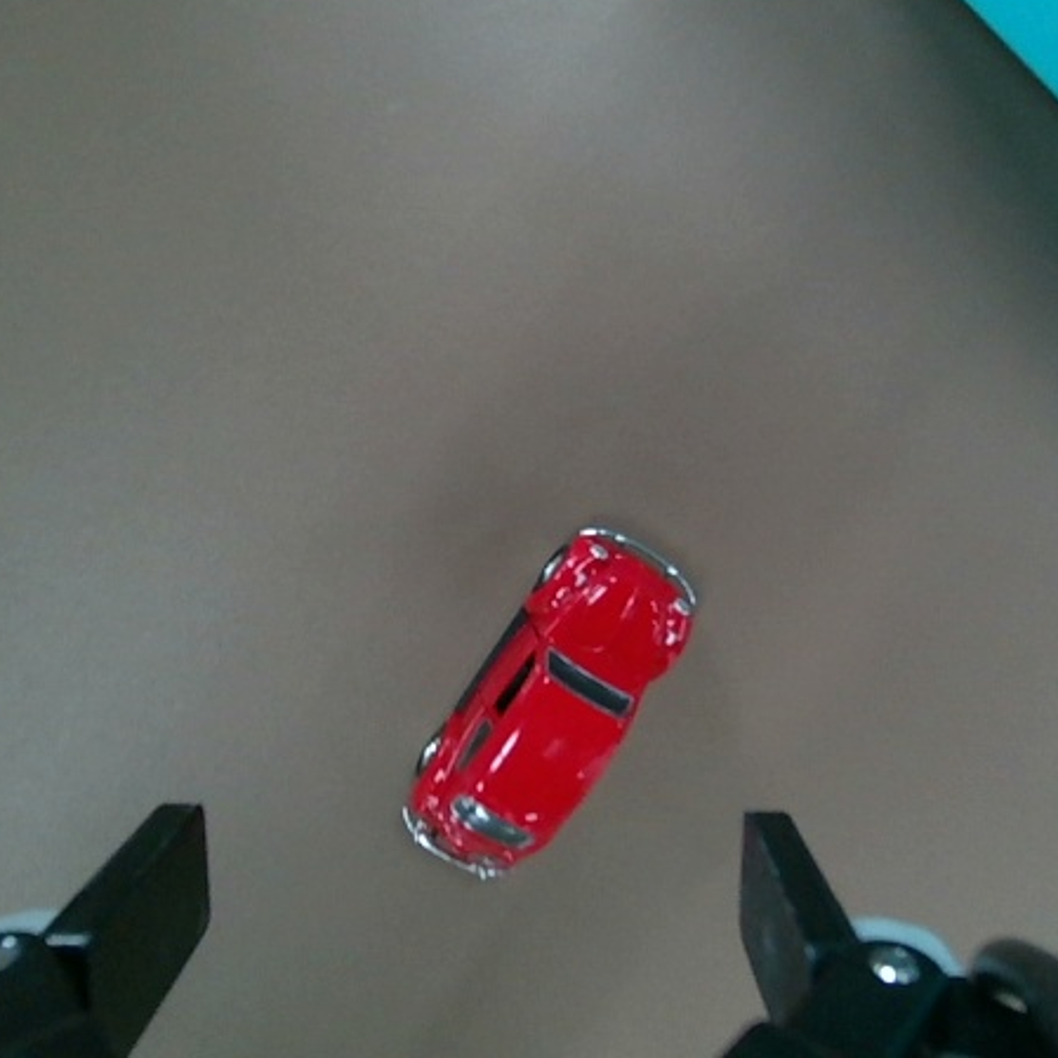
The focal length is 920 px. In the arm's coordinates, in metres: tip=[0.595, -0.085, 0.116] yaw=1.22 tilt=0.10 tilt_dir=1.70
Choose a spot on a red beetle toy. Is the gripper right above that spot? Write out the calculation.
Red beetle toy: at (538, 726)
Spot straight below the gripper: (468, 662)
Gap right in the picture ≈ 0.018 m
Gap up in the picture ≈ -0.011 m
Picture right, in the arm's axes = (cos(yaw), sin(yaw)) = (cos(1.22), sin(1.22)) = (0.344, 0.939)
Picture up, in the arm's axes = (-sin(yaw), cos(yaw)) = (-0.939, 0.344)
Move = gap right × picture right + gap up × picture up = 0.018 × (0.344, 0.939) + (-0.011) × (-0.939, 0.344) = (0.017, 0.013) m
Target = tip + move = (0.595, -0.085) + (0.017, 0.013) = (0.612, -0.072) m
Length of the move = √(0.017² + 0.013²) = 0.021 m
Lined up (within 0.02 m)? 0.021 ≥ 0.02, so no
